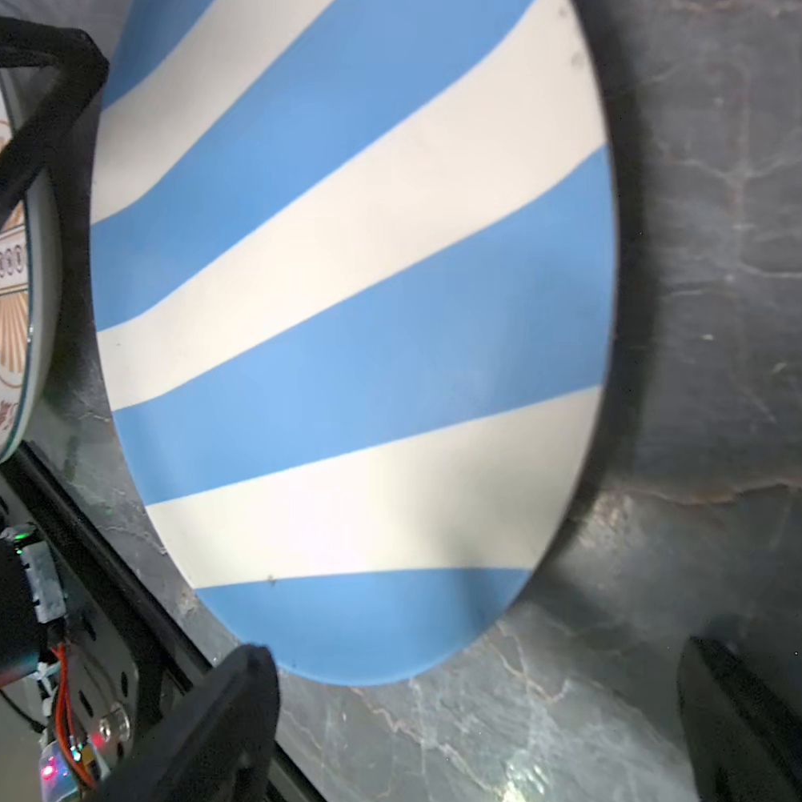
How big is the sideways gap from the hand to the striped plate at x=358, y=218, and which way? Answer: Left: 26 millimeters.
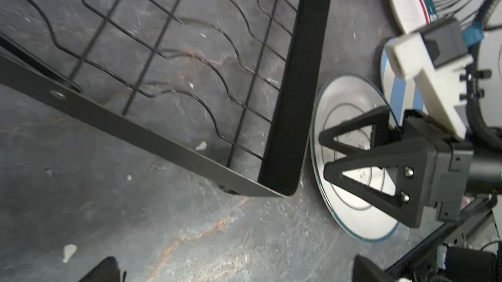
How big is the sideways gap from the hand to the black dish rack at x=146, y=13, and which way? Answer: Left: 75 millimeters.
